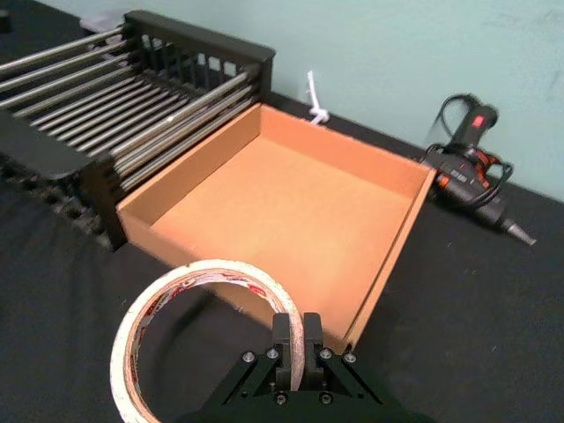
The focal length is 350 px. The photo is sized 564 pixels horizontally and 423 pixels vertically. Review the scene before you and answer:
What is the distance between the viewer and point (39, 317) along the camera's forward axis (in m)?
0.239

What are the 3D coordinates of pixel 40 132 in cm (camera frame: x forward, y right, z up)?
(24.3, -17.2, 6.0)

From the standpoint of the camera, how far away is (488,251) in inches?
12.09

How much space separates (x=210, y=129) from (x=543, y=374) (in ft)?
1.082

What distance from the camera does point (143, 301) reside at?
180mm

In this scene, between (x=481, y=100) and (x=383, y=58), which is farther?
(x=383, y=58)

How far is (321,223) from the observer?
0.317 m

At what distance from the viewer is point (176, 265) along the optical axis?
0.268 meters

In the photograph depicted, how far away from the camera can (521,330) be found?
0.256 metres

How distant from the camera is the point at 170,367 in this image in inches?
8.73

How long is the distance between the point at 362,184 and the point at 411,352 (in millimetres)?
175

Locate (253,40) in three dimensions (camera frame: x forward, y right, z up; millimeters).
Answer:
(473, -42, 242)

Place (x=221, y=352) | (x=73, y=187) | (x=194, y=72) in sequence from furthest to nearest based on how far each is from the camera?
(x=194, y=72) → (x=73, y=187) → (x=221, y=352)

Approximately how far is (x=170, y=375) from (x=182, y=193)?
164mm

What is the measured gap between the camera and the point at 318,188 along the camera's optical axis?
350 mm

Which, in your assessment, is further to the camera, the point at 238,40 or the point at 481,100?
the point at 238,40

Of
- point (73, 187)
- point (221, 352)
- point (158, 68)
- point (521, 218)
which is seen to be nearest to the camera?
point (221, 352)

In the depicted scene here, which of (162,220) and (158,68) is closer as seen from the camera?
(162,220)

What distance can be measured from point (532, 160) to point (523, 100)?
68mm

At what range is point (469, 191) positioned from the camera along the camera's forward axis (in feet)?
1.049

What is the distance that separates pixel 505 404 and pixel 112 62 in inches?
20.37

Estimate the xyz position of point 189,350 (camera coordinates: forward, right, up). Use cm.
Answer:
(23.1, -6.3, -8.9)

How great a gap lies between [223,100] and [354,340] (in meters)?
0.253
